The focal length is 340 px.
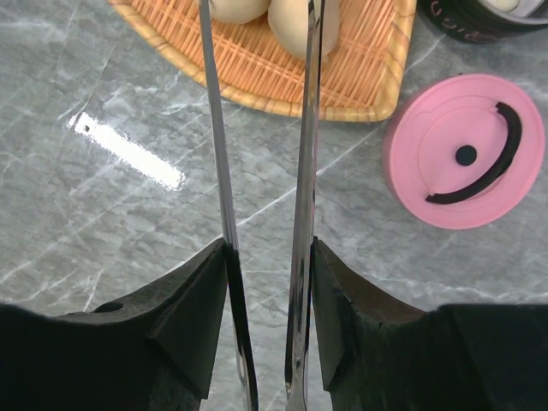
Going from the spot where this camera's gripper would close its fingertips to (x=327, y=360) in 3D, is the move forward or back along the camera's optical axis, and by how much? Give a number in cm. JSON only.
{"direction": "back", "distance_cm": 5.6}

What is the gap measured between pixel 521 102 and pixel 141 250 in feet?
1.092

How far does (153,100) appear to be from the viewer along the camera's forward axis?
27.0 cm

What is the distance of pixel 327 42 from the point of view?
226 mm

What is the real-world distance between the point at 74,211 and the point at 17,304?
0.115 m

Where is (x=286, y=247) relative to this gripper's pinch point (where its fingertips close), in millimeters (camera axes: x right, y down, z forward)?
(11, 20, 152)

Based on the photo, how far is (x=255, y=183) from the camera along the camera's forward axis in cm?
28.7

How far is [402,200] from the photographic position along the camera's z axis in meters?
0.272

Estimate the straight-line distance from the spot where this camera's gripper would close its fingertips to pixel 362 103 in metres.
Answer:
0.141

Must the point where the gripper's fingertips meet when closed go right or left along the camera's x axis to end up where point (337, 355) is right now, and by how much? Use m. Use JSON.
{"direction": "right", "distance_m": 0.018}

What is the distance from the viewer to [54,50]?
26.1 cm

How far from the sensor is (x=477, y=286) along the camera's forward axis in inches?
12.26

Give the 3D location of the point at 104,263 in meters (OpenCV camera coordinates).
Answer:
(-0.161, 0.054, 0.306)

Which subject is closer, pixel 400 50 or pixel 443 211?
pixel 400 50

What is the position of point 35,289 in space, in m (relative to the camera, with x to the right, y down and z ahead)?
(-0.229, 0.081, 0.312)

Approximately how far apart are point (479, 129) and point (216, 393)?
0.343 meters

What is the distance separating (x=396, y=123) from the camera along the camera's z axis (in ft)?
0.849

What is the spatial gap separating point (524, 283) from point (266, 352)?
25.2 cm

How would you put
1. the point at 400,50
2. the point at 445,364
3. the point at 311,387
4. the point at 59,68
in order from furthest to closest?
the point at 311,387 → the point at 59,68 → the point at 400,50 → the point at 445,364

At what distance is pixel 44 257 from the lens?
0.998 ft

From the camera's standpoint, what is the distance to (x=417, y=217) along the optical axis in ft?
0.967

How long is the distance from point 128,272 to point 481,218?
0.311m

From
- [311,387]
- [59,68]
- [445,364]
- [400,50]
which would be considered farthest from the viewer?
[311,387]

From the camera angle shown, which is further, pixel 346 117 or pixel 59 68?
pixel 59 68

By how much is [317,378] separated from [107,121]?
30.7 centimetres

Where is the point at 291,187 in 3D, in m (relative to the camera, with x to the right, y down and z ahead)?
(0.010, -0.013, 0.288)

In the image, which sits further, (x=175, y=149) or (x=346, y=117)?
(x=175, y=149)
